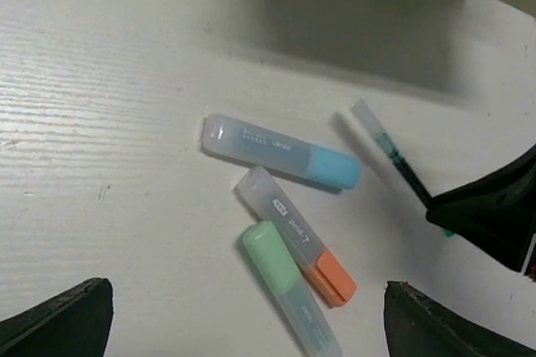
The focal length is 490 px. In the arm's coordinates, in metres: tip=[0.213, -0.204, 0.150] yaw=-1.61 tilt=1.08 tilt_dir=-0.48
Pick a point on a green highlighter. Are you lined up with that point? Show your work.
Green highlighter: at (291, 294)
Going straight down, the gripper lands at: (95, 276)
Error right in the picture ≈ 0.121 m
Error up in the picture ≈ -0.014 m
Picture right, in the arm's axes = (cos(yaw), sin(yaw)) = (cos(-1.61), sin(-1.61)) = (-0.039, -0.999)
Picture up, in the arm's axes = (-sin(yaw), cos(yaw)) = (0.999, -0.039)
Move = error right * picture right + error up * picture up = 0.121 * (-0.039, -0.999) + (-0.014) * (0.999, -0.039) = (-0.019, -0.120) m
New position = tip + move = (0.213, -0.204) + (-0.019, -0.120) = (0.194, -0.324) m
Distance to move = sqrt((-0.019)^2 + (-0.120)^2) = 0.121 m
Lined up (within 0.02 m)? 0.121 >= 0.02, so no
